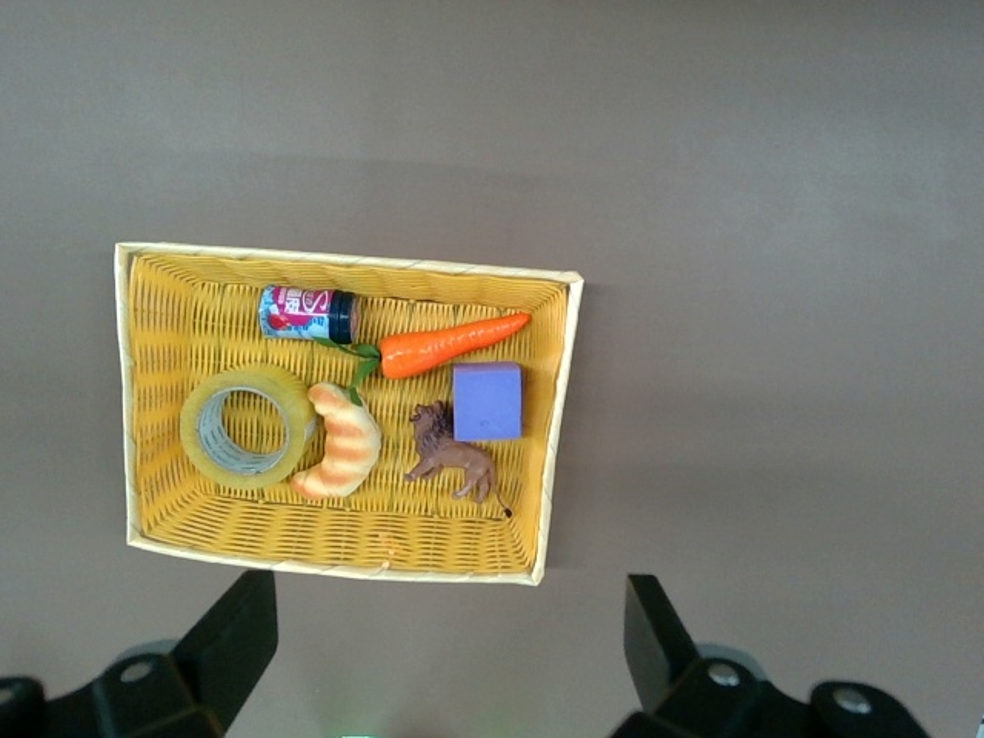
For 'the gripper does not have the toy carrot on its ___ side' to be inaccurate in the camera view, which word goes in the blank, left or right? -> left
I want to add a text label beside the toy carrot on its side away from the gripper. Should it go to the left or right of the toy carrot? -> left
